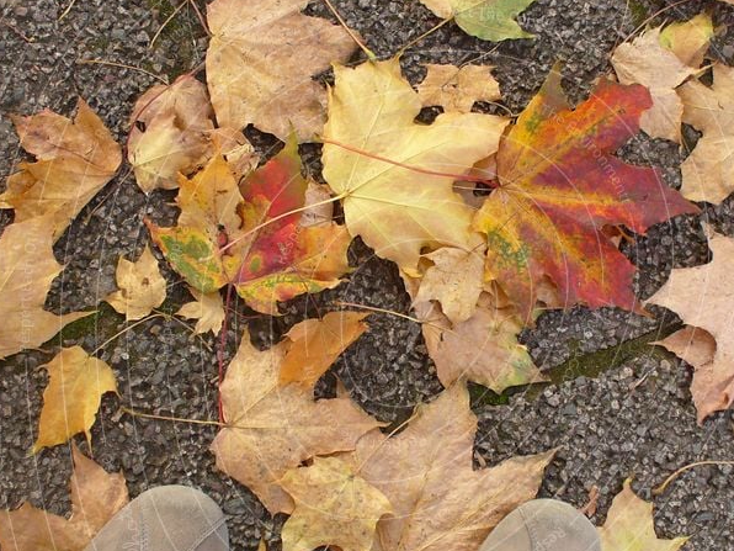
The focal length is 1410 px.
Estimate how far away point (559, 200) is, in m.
0.978
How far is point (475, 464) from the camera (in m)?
1.018
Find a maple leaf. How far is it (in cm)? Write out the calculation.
Location: (572, 200)
Edge pixels: (530, 321), (601, 84)
Size in the image = sqrt((601 - 530)^2 + (321 - 84)^2) = 247 px
Real size ≈ 17.2 cm
Depth = focal length * real size / size in the image = 1410 * 17.2 / 247 = 98.2 cm
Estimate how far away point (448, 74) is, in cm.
102.2
